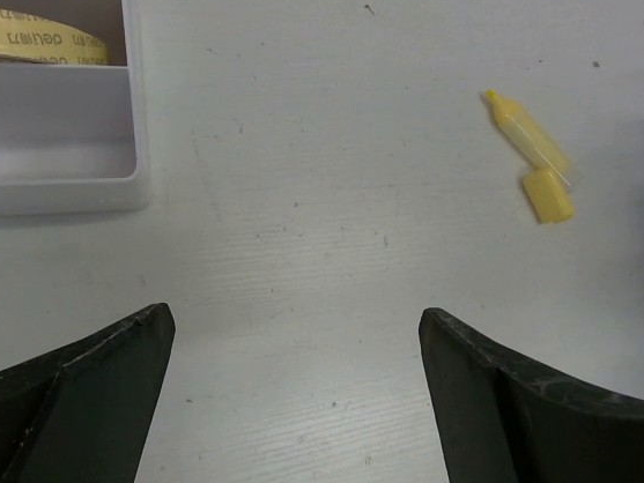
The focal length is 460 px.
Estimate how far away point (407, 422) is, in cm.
31.6
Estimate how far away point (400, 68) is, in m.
0.343
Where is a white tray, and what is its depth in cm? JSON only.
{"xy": [47, 139], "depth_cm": 27.3}
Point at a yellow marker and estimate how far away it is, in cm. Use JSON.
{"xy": [552, 202], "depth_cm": 34.2}
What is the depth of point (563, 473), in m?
0.065
